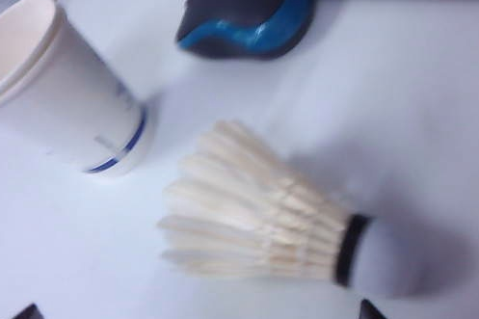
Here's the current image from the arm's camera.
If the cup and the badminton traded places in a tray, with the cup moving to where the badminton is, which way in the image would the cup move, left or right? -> Right.
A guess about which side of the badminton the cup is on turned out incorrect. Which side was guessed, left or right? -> Right.
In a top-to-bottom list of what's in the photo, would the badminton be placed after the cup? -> Yes.
